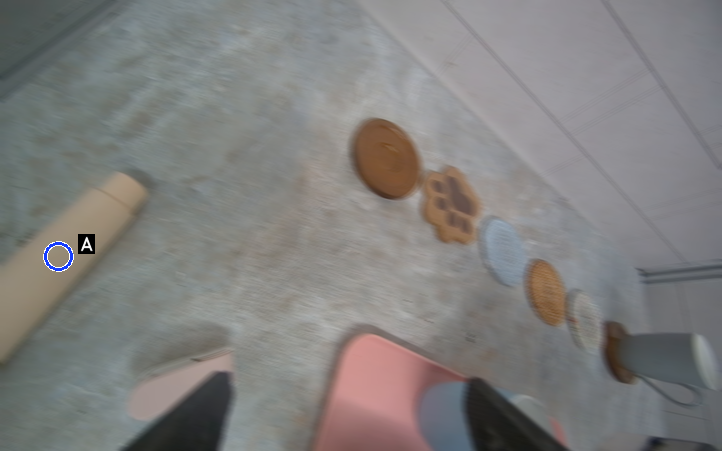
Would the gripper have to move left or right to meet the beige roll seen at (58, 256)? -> Left
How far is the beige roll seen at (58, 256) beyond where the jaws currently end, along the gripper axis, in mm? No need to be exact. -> 80mm
